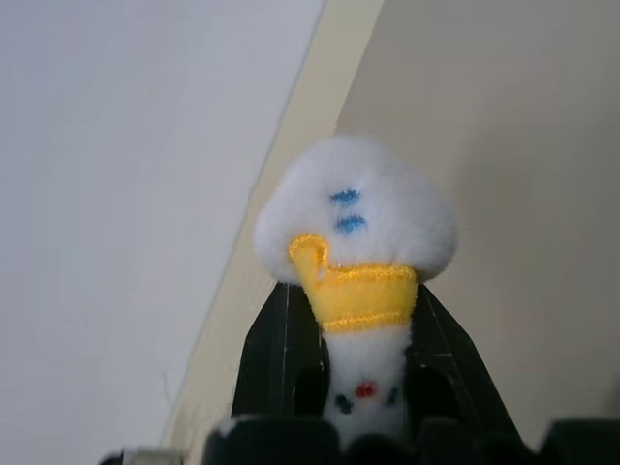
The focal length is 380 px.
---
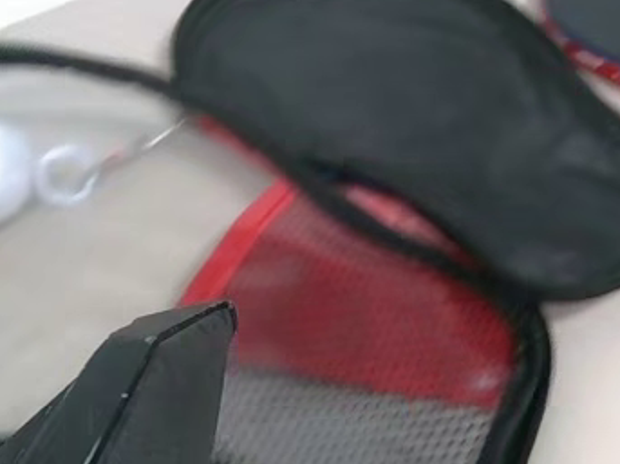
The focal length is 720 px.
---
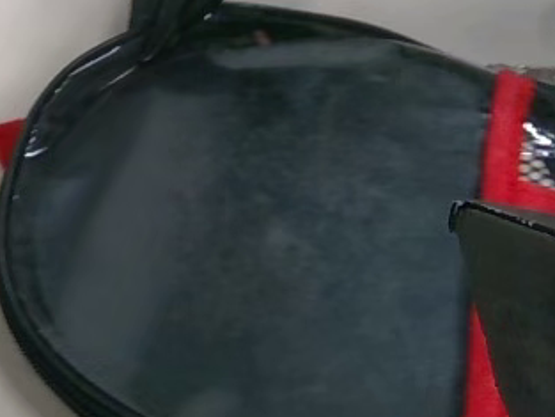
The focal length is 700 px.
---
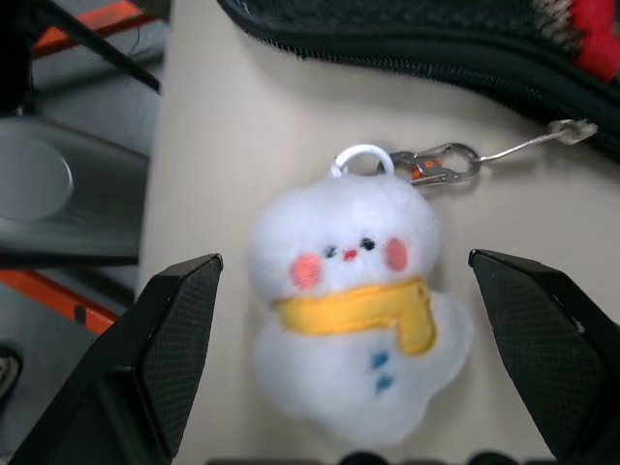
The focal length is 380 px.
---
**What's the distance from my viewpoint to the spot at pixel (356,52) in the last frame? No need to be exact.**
13 cm

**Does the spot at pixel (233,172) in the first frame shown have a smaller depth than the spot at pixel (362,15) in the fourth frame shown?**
No

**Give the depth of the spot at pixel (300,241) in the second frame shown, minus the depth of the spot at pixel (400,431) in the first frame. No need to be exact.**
20 cm

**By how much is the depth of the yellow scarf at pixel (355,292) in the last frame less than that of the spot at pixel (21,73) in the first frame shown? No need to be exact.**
32 cm

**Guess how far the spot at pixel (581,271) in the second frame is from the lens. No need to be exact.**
24 cm

